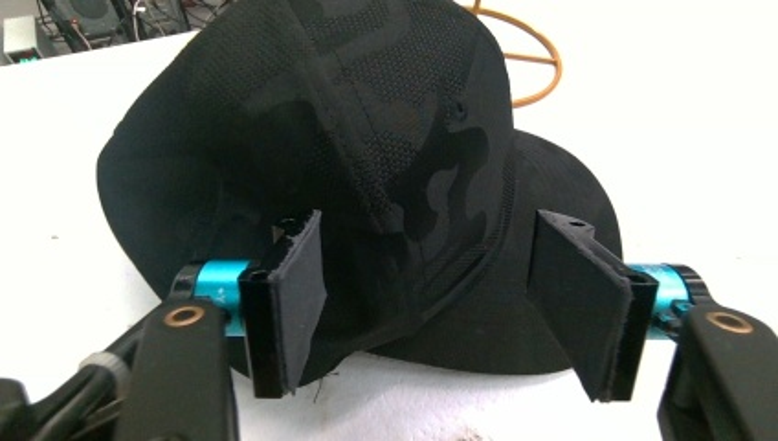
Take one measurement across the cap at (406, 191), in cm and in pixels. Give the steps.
True size ≈ 26.3 cm
Opposite edges: (100, 191), (602, 191)
Apparent size = 602 - 100 = 502 px
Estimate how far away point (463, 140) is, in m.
0.152
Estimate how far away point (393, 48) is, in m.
0.138
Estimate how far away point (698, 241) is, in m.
0.245
